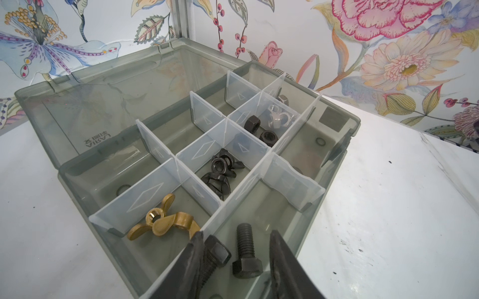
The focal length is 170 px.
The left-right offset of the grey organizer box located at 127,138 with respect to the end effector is 12 cm to the left.
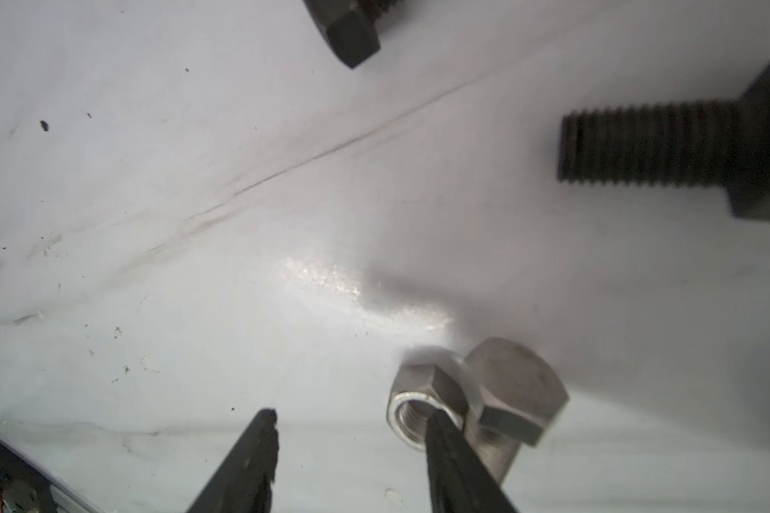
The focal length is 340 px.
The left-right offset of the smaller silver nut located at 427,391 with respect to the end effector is 2 cm to the right.
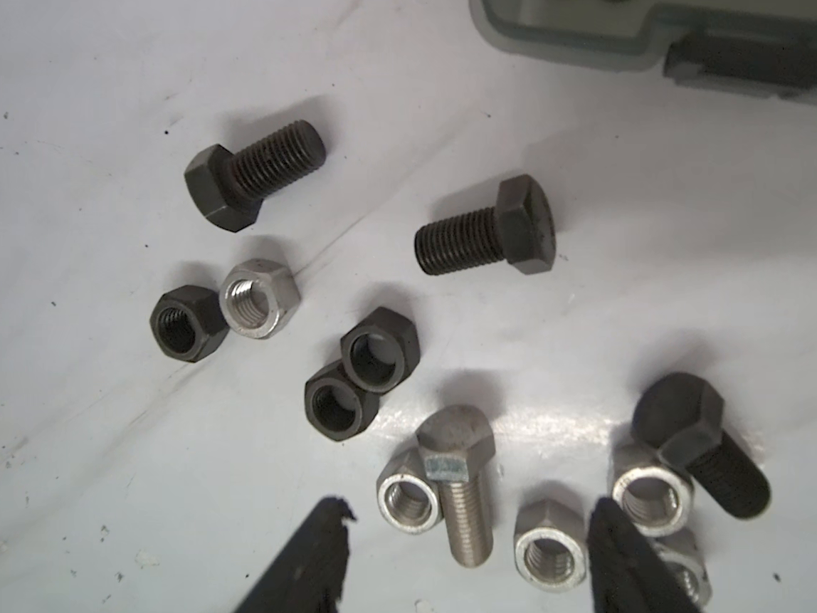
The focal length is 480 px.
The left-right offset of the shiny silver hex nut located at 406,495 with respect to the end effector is 2 cm to the left.
